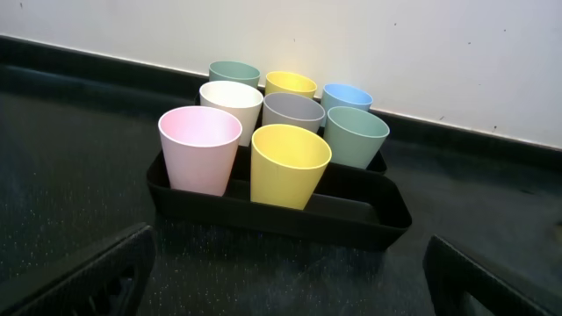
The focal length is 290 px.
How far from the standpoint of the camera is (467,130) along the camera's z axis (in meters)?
0.549

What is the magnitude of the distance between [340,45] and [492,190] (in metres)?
0.337

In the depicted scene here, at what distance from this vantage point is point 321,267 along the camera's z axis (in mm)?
268

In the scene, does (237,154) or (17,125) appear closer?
(237,154)

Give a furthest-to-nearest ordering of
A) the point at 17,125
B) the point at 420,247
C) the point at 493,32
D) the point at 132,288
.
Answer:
1. the point at 493,32
2. the point at 17,125
3. the point at 420,247
4. the point at 132,288

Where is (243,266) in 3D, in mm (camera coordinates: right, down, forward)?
(-28, 96, 254)

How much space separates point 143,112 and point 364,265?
390 millimetres

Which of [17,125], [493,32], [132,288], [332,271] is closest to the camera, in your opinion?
[132,288]

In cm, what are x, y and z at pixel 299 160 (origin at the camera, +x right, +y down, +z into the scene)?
(2.6, 0.2, 31.0)

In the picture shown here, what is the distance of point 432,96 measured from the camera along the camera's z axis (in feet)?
1.726

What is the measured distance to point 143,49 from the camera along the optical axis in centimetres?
49.8

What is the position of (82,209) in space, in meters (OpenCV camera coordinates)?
(-0.187, 0.049, 0.274)

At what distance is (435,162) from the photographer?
0.489 meters

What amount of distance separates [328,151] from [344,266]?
112 mm

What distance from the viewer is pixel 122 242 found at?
0.084m

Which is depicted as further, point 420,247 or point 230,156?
point 420,247

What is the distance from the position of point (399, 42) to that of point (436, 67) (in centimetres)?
8.4

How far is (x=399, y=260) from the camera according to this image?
0.291 meters

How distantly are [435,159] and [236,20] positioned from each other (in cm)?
42.0

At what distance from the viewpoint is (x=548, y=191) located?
470 millimetres

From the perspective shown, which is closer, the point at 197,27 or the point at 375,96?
the point at 197,27

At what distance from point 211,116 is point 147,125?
6.78 inches

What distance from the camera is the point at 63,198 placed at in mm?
280
